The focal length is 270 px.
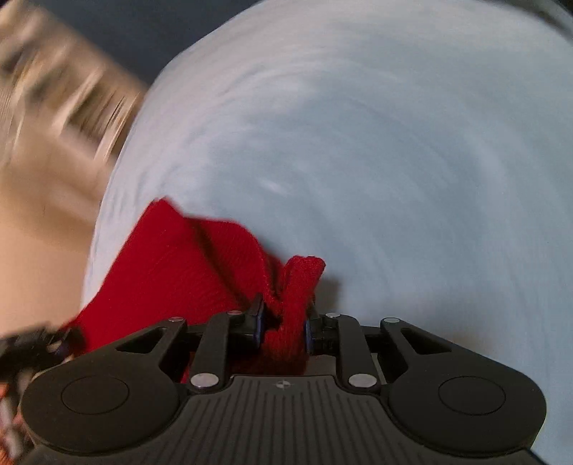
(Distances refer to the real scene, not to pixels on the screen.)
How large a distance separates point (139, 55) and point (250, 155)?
1.112 m

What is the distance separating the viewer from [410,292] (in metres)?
0.156

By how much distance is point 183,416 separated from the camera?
0.045 metres

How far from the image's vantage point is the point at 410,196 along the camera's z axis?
179mm

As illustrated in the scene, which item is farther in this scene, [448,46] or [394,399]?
[448,46]

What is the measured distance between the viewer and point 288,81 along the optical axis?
0.326 m

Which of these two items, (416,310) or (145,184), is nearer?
(416,310)

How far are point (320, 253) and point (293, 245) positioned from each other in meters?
0.026

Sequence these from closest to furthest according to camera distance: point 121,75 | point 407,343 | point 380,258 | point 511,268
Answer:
point 407,343 < point 511,268 < point 380,258 < point 121,75

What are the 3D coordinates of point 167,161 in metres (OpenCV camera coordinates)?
(-0.207, -0.146, 0.423)

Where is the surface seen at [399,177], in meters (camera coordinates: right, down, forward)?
(0.088, -0.052, 0.189)

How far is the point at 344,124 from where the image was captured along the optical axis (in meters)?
0.240

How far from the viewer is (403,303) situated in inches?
6.12

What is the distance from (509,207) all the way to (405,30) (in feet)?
0.967

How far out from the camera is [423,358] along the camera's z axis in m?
0.063

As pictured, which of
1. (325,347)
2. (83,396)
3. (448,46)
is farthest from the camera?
(448,46)

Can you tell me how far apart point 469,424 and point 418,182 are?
17.6 cm

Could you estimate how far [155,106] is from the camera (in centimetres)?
69.9

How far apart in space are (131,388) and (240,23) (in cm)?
103.2

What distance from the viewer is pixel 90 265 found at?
1.533 feet

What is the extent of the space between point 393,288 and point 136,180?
1.671 feet

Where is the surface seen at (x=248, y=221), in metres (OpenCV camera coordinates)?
(-0.035, -0.023, 0.255)

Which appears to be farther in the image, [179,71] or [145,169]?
[179,71]
